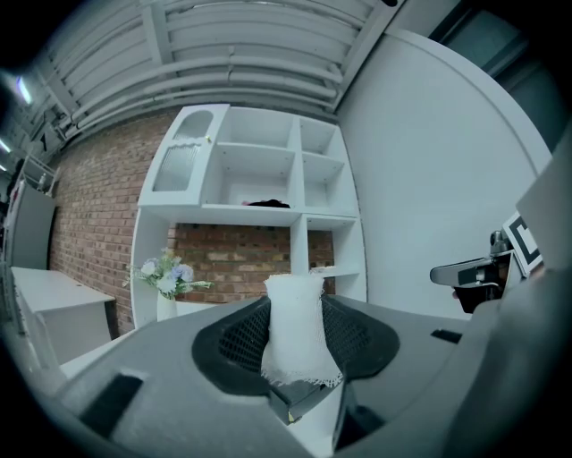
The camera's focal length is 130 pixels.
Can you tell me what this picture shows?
A fisheye view from a gripper shows its dark jaws around a white, frayed-edged item, with a white shelving unit, a brick wall and a bunch of flowers beyond.
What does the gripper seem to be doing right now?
Holding a white, cloth-like roll
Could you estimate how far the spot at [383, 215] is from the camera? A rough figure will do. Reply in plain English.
Estimated at 78 cm.
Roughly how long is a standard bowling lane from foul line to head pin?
About 60 feet (18 metres)
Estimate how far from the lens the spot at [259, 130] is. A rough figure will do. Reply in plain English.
The depth is 75 cm.
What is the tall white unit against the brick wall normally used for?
It is normally used for storing and displaying things on its shelves.
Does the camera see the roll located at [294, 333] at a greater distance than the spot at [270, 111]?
no
